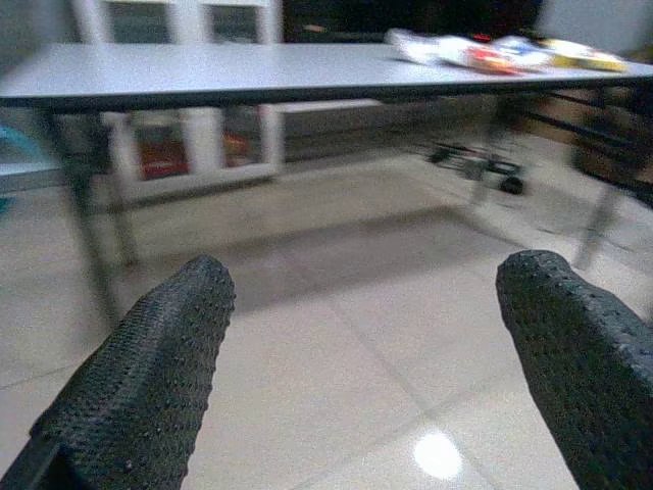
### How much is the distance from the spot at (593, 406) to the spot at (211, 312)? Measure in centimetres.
7.2

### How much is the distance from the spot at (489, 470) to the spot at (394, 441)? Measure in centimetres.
20.1

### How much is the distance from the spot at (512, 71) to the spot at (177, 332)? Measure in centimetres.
107.0

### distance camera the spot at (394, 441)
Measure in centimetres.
90.4

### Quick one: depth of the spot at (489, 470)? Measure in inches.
33.9

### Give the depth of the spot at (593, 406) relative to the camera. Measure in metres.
0.066

